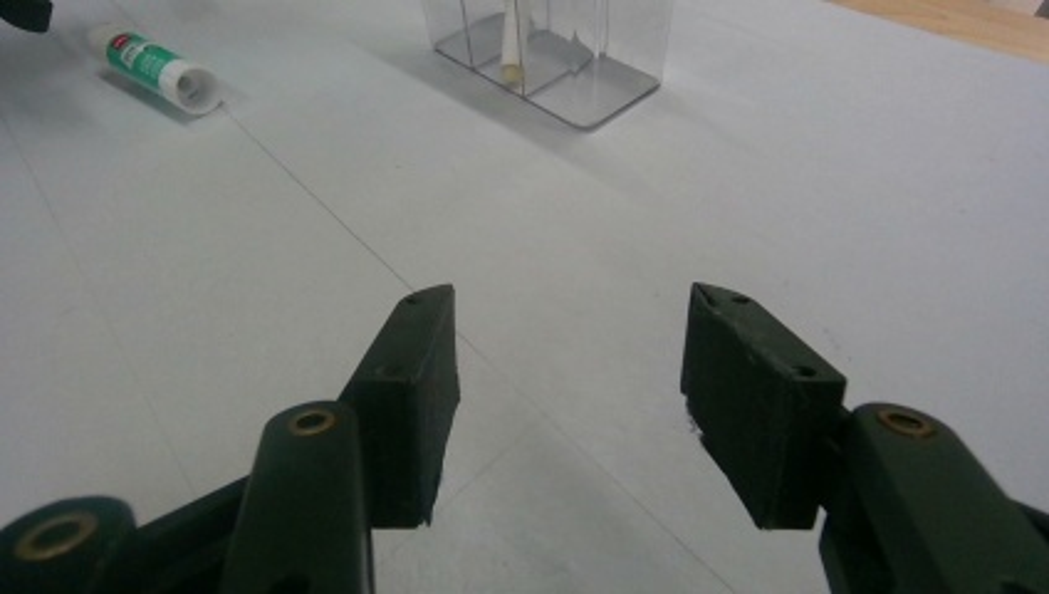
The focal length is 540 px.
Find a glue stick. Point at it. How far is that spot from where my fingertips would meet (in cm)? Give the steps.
Where the fingertips would meet: at (566, 327), depth ≈ 11.2 cm
Glue stick: at (171, 77), depth ≈ 26.9 cm
Forward = object depth − fingertip depth = 26.9 − 11.2 = 15.7 cm
Right of the fingertips ≈ -18.6 cm
Down from the fingertips ≈ -11.7 cm
Total distance = √(forward² + right² + down²) = √(15.7² + (-18.6)² + (-11.7)²) = 27.0 cm
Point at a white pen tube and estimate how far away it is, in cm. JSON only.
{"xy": [510, 68], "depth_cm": 26.6}
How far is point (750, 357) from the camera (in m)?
0.079
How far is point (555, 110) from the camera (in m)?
0.262
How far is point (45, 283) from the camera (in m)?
0.217
